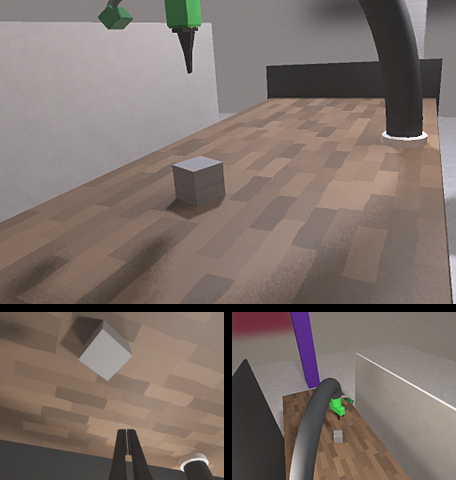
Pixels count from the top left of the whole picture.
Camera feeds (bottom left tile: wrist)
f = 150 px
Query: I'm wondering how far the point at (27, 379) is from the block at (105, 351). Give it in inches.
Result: 7.5 inches
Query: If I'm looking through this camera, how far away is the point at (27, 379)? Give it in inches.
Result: 12.3 inches
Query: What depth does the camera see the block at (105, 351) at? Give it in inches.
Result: 8.7 inches
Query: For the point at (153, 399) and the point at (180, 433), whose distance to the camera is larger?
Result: the point at (180, 433)
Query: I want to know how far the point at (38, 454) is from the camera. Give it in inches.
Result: 23.2 inches
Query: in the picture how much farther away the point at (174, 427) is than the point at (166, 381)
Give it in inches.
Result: 3.6 inches
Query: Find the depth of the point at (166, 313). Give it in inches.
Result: 9.6 inches
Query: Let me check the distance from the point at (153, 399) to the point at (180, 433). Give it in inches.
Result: 6.2 inches
